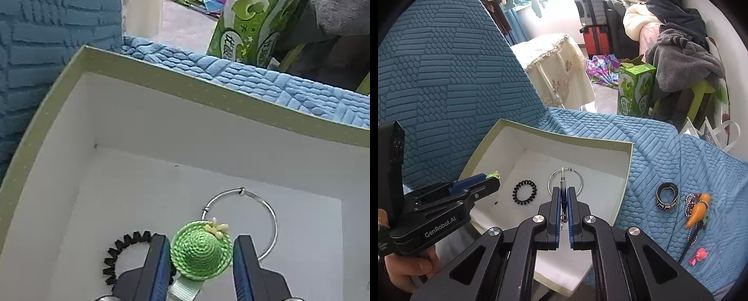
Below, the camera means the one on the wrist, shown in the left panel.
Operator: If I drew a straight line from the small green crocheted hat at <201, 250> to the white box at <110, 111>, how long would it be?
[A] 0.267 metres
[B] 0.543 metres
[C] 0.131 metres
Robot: [C] 0.131 metres
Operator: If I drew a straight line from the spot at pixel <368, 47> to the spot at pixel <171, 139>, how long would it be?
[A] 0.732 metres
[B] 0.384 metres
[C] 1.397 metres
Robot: [A] 0.732 metres
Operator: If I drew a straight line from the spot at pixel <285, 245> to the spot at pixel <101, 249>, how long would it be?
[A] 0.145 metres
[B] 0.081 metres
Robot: [A] 0.145 metres
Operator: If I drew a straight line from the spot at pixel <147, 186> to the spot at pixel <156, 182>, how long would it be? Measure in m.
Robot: 0.008 metres
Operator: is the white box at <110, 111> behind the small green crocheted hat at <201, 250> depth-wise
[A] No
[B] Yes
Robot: [B] Yes
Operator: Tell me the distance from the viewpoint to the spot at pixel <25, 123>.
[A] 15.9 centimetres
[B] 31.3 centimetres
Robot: [A] 15.9 centimetres
